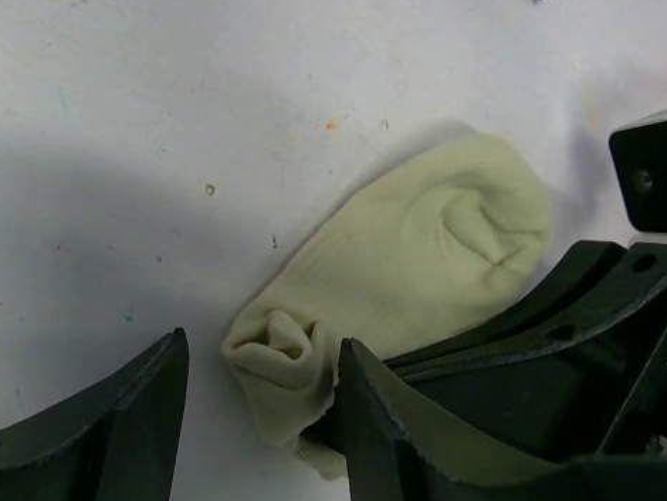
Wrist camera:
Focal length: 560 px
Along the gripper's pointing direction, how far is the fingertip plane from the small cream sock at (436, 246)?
About 5 cm
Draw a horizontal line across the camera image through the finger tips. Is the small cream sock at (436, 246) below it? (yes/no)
No
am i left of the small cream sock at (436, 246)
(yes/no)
Yes
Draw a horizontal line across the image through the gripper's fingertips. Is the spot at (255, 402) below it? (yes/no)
Yes
